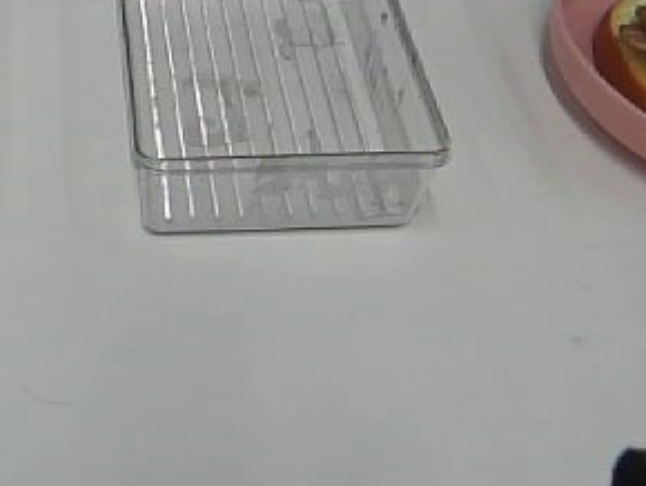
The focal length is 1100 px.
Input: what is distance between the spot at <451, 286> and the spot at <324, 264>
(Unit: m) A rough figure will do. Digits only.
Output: 0.05
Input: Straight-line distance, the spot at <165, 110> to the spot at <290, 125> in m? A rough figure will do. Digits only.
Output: 0.06
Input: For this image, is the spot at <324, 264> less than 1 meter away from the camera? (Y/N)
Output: Y
